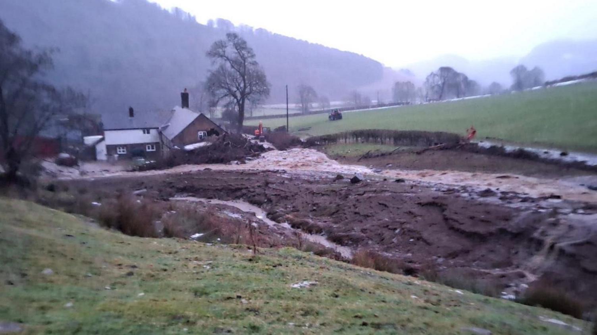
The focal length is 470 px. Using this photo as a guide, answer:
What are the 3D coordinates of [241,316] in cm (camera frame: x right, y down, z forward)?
(-67, 174, 551)

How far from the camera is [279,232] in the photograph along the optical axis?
19734 millimetres

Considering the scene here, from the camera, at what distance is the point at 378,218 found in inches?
842

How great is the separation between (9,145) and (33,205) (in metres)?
14.2

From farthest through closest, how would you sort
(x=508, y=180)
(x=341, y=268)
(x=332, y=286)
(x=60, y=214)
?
(x=508, y=180) → (x=60, y=214) → (x=341, y=268) → (x=332, y=286)

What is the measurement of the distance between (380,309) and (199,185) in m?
30.5

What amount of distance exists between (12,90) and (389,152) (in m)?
29.7

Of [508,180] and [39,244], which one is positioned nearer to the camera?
[39,244]

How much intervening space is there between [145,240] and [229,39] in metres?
69.3

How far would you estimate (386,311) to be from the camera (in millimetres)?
6340

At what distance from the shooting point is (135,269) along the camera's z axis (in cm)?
747

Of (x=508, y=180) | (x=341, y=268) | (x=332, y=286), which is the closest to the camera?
(x=332, y=286)

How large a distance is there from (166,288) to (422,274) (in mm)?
7728

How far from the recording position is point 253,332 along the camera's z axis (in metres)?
5.04

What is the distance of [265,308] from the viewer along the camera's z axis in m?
5.93

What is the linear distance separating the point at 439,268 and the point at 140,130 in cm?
5057

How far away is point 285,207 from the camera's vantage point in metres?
27.0

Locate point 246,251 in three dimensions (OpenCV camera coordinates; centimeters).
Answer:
(-117, 189, 1059)

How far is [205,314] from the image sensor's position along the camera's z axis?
17.8 ft

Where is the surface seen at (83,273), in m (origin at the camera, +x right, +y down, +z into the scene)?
(-3.08, 1.53, 6.79)

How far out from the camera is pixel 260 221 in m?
22.8

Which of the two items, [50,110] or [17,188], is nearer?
[17,188]

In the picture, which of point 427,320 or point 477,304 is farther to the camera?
point 477,304
